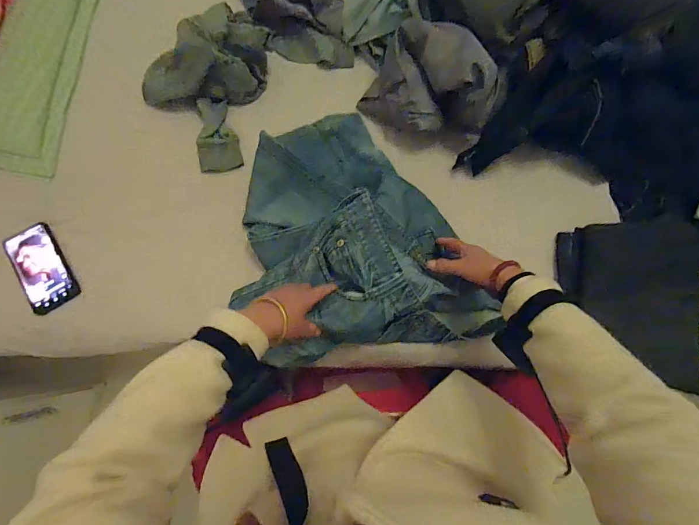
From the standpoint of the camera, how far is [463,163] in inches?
25.65

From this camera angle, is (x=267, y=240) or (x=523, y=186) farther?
(x=523, y=186)

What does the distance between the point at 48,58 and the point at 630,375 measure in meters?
0.985

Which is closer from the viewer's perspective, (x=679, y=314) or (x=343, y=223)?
(x=343, y=223)

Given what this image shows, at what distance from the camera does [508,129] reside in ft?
2.040

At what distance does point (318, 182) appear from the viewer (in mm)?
626

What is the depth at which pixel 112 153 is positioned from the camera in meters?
0.655

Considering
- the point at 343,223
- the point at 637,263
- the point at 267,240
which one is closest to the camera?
the point at 343,223

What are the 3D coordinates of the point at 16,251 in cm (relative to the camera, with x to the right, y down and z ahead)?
(-57.9, -1.8, 60.4)

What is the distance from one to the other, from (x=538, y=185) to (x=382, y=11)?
43.2cm

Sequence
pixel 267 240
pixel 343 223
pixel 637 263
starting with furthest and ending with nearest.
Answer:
pixel 637 263 > pixel 267 240 > pixel 343 223

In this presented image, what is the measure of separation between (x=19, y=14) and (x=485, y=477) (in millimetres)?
1051

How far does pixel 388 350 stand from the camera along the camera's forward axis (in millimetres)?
616

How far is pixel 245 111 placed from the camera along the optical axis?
2.223ft

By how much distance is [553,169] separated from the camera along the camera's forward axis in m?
0.627

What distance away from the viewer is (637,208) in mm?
650

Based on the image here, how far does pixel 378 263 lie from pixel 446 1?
17.78 inches

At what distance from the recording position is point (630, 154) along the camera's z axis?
0.637m

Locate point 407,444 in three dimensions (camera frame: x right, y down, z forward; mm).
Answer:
(74, 232, 445)

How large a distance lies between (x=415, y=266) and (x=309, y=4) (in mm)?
566

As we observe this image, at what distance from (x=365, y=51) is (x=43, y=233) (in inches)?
27.66

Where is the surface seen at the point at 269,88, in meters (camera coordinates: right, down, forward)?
(-0.160, -0.346, 0.696)

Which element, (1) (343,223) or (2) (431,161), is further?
(2) (431,161)
